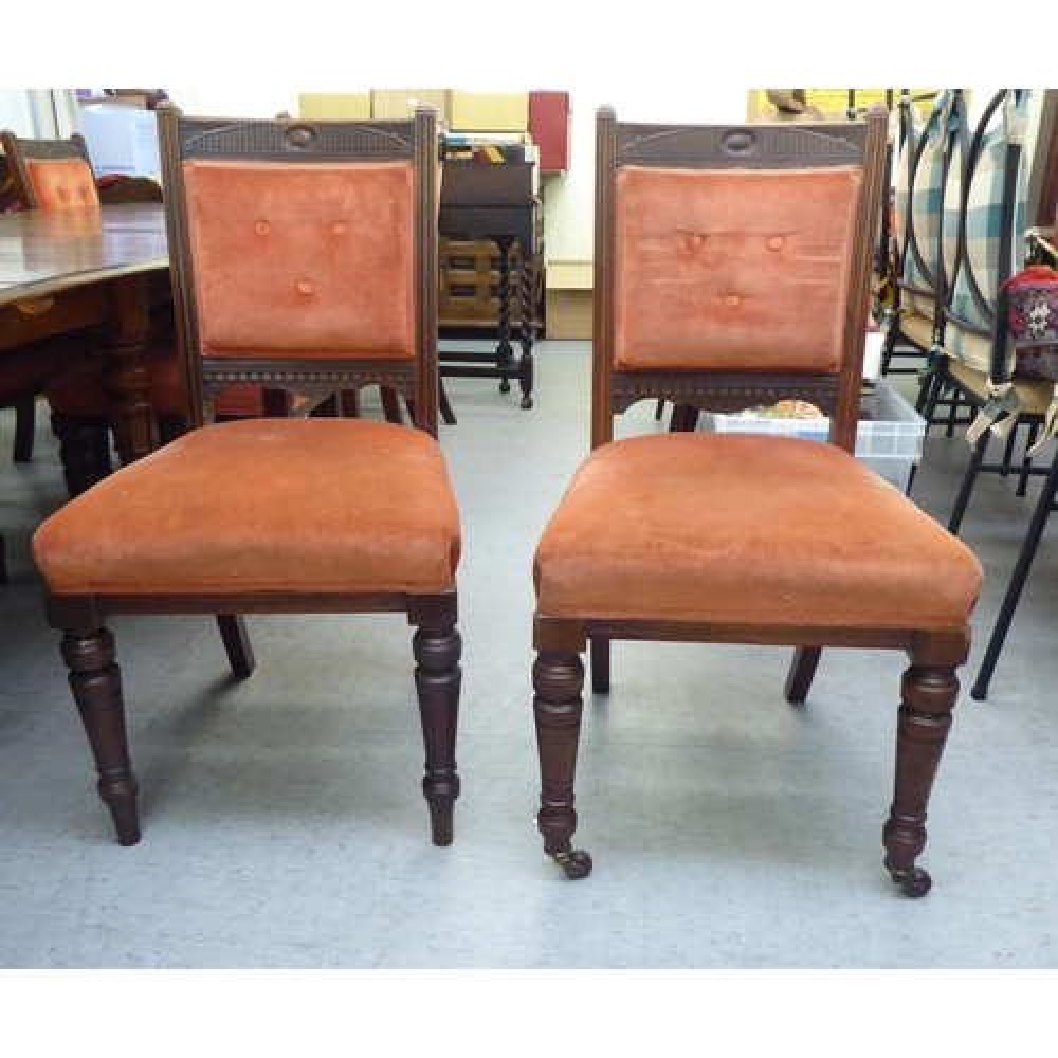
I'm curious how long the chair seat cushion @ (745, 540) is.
0.47 meters

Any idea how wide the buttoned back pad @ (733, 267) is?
0.31 meters

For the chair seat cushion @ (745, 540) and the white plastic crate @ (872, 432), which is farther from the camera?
the white plastic crate

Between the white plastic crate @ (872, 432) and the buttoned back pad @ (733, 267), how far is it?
0.83 meters

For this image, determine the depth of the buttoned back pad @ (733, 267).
1.88 meters

